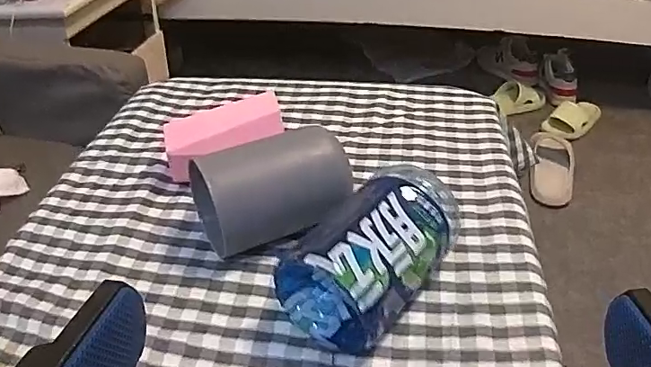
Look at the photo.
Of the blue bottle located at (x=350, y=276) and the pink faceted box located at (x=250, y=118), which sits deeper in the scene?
pink faceted box
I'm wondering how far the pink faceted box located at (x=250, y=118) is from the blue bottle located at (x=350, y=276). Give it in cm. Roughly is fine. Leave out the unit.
19
